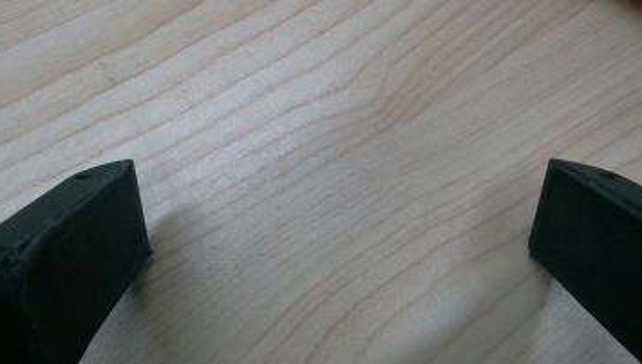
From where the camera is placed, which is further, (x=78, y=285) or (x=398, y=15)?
(x=398, y=15)

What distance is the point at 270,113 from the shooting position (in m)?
0.111

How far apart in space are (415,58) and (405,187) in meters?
0.043

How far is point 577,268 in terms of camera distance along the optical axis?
0.074 meters

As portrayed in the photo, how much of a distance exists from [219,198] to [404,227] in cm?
4.8

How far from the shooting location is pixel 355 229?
99 millimetres

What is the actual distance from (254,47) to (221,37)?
0.011 metres

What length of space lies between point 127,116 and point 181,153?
0.020 metres

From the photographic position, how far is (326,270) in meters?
0.095

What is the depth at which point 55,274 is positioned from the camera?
59 mm

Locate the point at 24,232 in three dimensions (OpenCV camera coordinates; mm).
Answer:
(-44, 8, 57)

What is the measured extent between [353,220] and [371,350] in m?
0.031

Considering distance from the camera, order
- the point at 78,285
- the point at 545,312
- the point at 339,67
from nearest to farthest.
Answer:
the point at 78,285 < the point at 545,312 < the point at 339,67

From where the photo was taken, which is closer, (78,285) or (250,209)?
(78,285)

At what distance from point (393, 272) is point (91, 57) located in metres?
0.107

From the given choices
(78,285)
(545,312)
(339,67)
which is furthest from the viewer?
(339,67)

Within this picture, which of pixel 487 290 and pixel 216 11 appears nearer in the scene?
pixel 487 290

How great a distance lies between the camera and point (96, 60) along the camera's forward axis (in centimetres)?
11.6

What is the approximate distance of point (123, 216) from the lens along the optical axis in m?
0.077

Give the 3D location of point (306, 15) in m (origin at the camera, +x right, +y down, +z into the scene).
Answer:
(-0.005, -0.053, 0.125)

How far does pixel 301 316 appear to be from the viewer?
9.1 centimetres

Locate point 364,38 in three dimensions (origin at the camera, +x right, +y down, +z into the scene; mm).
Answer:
(13, -44, 122)

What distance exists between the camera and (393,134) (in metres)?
0.110
